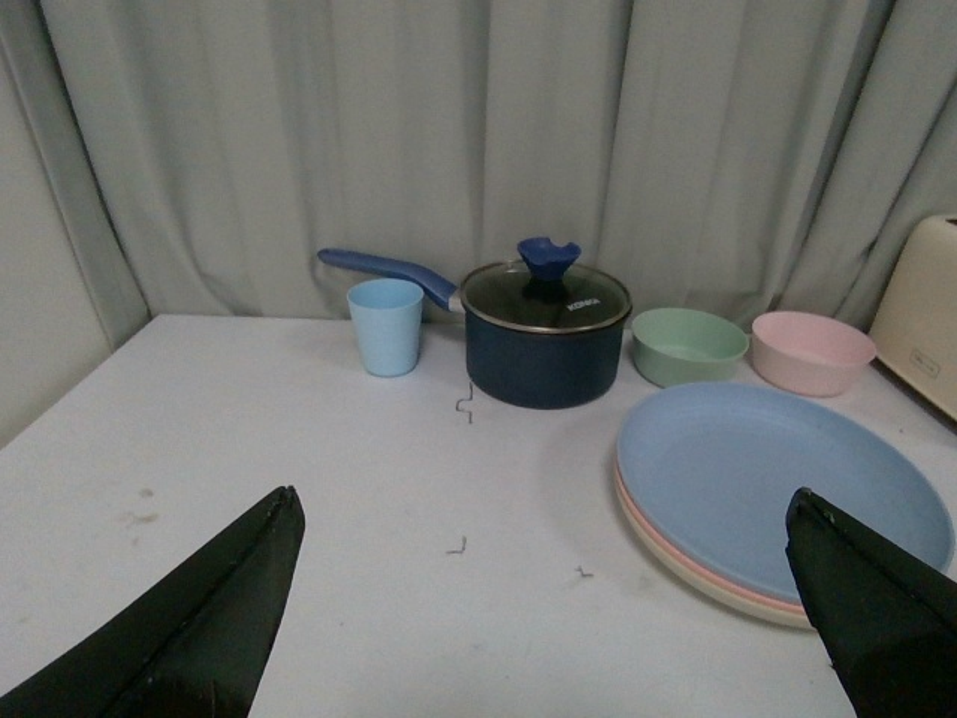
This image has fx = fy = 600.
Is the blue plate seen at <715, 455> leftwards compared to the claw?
no
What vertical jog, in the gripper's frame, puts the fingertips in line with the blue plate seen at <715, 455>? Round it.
down: 24 cm
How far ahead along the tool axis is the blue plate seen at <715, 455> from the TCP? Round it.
approximately 32 cm
